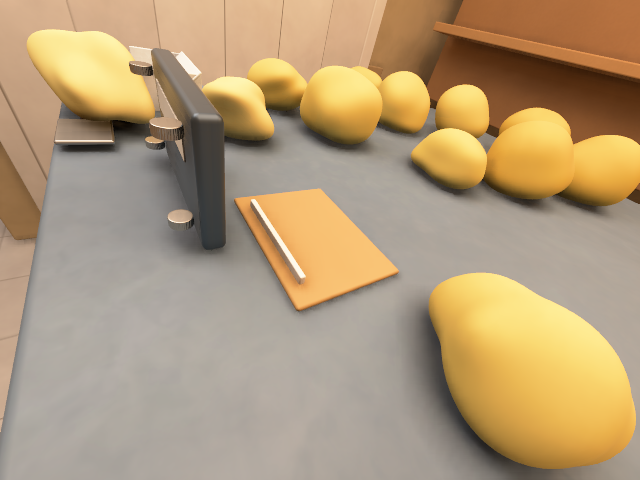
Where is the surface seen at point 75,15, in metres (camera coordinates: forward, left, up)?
(0.878, 0.816, 0.749)

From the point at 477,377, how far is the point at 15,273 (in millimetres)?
1709

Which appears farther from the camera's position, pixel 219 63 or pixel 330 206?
pixel 219 63

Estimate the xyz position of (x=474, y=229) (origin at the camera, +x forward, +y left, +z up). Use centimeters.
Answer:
(53.9, -31.7, 2.2)

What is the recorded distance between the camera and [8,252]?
3.936 ft

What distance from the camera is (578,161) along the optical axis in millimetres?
744

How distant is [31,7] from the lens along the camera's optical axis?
32.45 inches

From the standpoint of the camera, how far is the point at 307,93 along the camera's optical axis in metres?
0.675

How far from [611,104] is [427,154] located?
43.52 inches

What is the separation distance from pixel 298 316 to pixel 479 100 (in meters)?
1.067

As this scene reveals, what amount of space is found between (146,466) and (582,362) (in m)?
0.314

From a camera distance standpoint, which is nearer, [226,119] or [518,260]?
[518,260]

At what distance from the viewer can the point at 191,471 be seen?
0.185 metres

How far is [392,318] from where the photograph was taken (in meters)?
0.324

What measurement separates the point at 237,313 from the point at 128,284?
0.120m

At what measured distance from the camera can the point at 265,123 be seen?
0.572m

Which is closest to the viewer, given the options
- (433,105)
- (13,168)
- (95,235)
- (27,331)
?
(27,331)

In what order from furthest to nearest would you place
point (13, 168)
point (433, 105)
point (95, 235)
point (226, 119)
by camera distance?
1. point (433, 105)
2. point (13, 168)
3. point (226, 119)
4. point (95, 235)

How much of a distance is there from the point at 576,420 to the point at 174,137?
388 mm

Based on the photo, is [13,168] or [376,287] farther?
[13,168]

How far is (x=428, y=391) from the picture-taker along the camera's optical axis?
265mm

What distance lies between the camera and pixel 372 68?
159.5cm

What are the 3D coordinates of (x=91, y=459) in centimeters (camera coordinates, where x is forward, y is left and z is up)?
(17.9, 15.6, -14.9)
